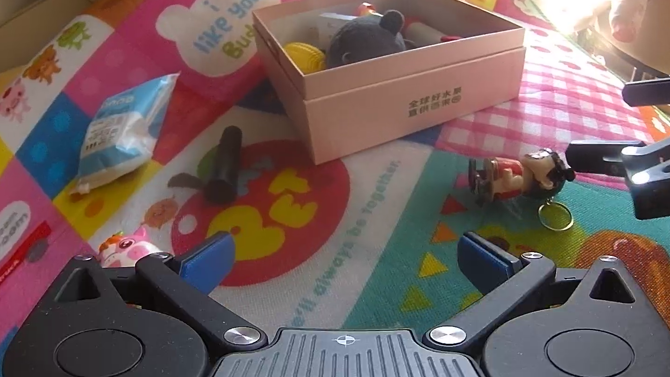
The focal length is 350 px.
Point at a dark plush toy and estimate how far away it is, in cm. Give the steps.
Pixel: (365, 38)
Opposite edges: (329, 46), (400, 29)
Size in the image = sqrt((400 - 329)^2 + (46 - 29)^2) = 73 px
Physical size: about 5.9 cm
Depth = focal length * physical size / size in the image = 350 * 5.9 / 73 = 28.3 cm
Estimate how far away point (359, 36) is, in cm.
26.3
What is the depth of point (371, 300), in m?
0.16
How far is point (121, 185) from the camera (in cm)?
25.4
